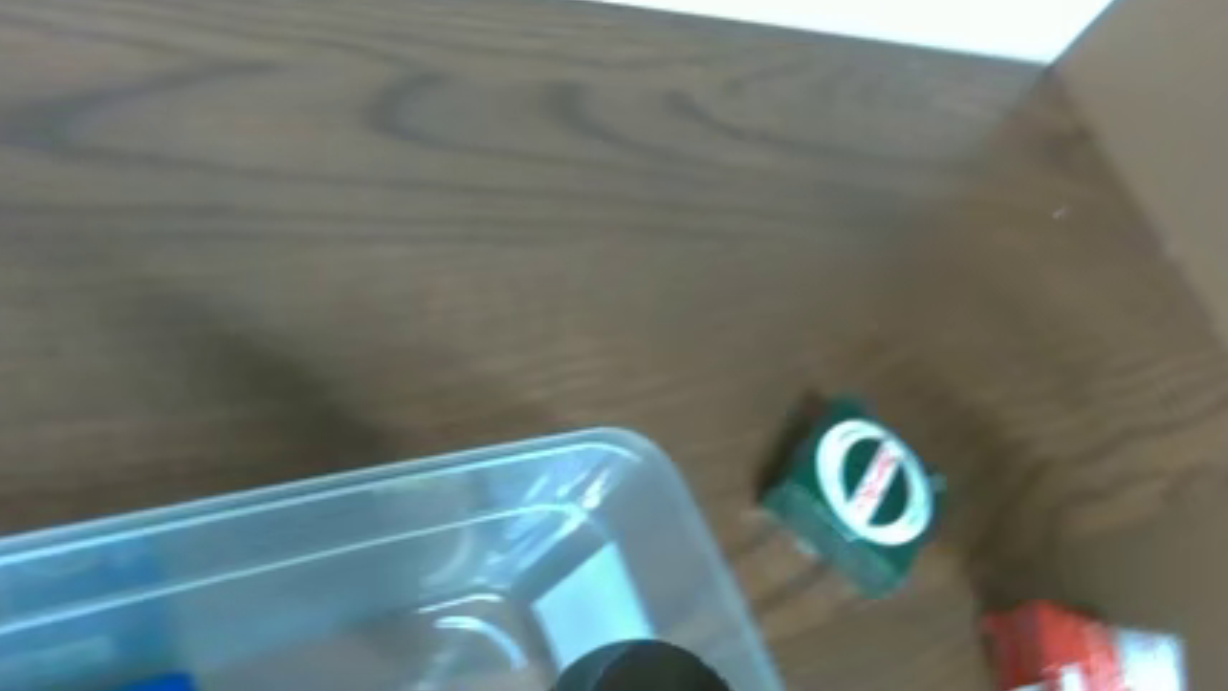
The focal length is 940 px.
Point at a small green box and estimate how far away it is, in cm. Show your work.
Position in the image: (853, 491)
Edge pixels: (798, 445), (919, 546)
Size in pixels = √((919 − 798)² + (546 − 445)²) = 158 px
Physical size ≈ 6.5 cm
Distance from the camera = focal length × physical size / size in pixels = 940 × 6.5 / 158 = 38.7 cm
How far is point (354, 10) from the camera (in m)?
0.416
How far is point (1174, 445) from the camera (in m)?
0.544
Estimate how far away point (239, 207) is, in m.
0.345
